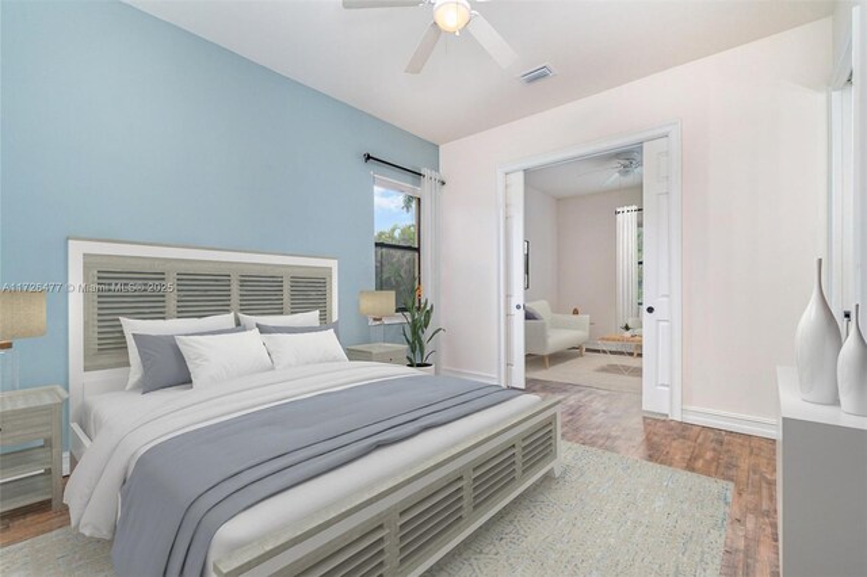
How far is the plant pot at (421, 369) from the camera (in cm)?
438.7
